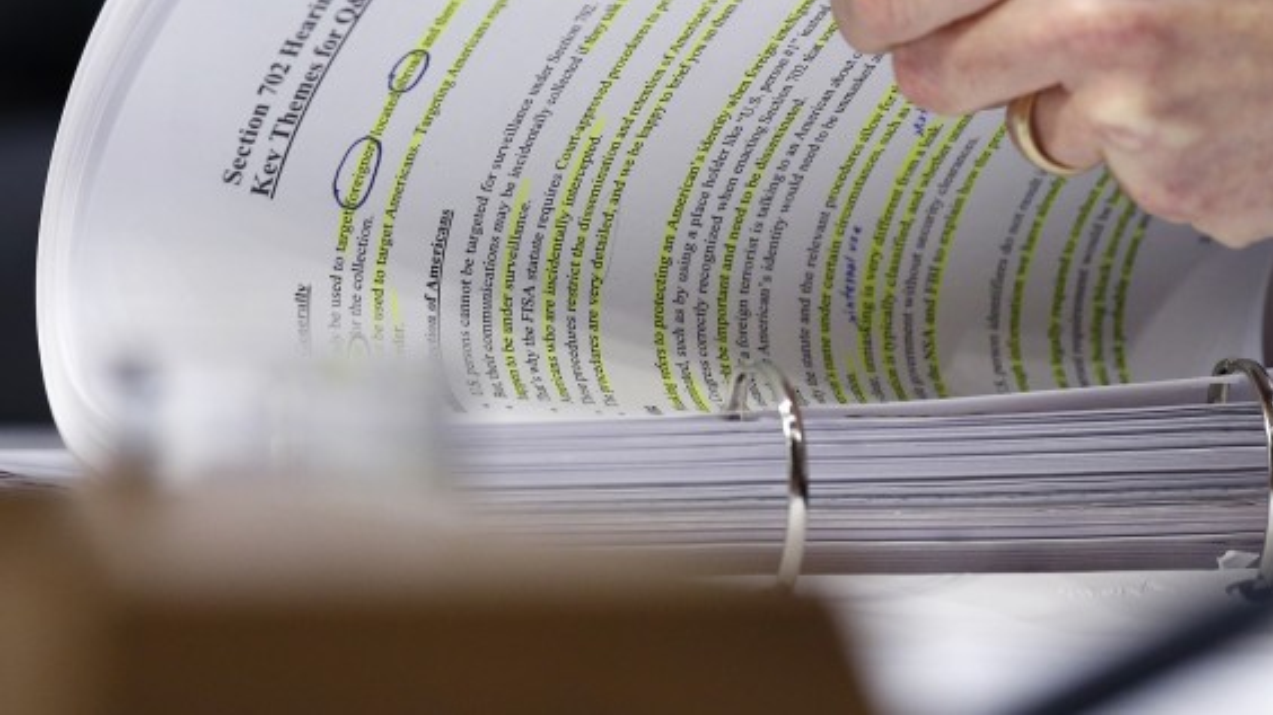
The vector from the surface at (574, 289) to the paper page located at (565, 134) has a length of 36mm.
A string stretched from the surface at (344, 319) to the surface at (1050, 118) would measure 153mm.
Measured from the camera, the paper page located at (565, 134) is 620mm away.
